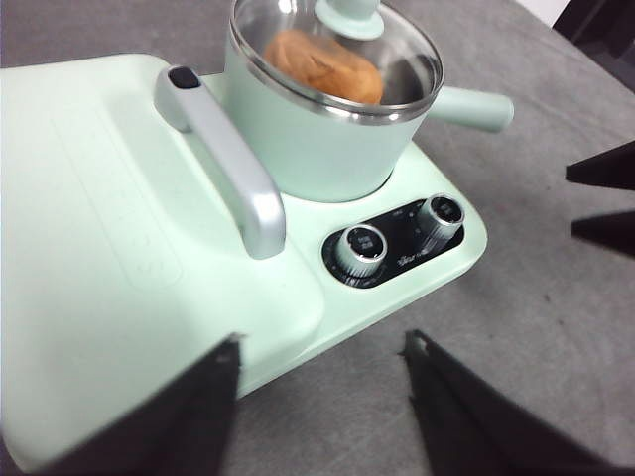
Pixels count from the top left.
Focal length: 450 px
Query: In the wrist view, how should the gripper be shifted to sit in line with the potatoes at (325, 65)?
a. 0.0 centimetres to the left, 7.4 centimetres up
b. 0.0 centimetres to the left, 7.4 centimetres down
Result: a
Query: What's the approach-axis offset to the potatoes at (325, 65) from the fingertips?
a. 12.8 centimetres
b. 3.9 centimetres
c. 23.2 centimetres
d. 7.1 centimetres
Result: c
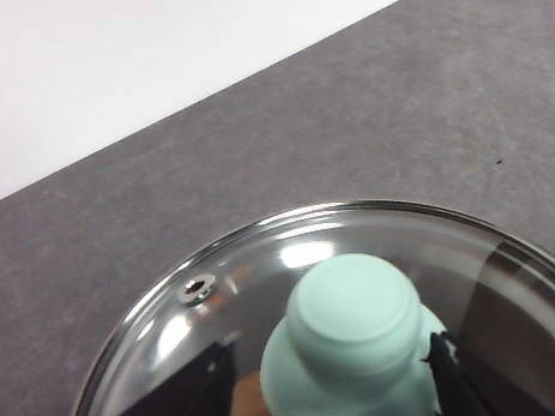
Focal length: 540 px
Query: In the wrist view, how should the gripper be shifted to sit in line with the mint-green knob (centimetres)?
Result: 0.2 centimetres to the right, 0.7 centimetres up
